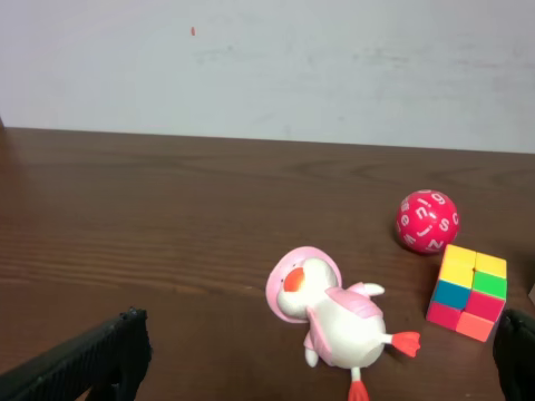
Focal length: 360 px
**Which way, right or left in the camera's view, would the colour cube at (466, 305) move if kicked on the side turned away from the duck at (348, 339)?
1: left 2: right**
1: left

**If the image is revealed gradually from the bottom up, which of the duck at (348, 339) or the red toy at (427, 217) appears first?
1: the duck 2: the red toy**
1: the duck

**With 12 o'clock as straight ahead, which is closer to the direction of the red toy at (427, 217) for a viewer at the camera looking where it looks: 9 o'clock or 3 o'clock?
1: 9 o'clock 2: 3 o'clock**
2: 3 o'clock

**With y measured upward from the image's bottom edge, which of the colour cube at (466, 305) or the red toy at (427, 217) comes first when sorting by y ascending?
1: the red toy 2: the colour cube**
2: the colour cube

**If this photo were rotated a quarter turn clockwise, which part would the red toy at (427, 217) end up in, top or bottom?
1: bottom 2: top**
1: bottom

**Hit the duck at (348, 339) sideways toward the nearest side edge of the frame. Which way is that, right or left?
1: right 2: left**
1: right

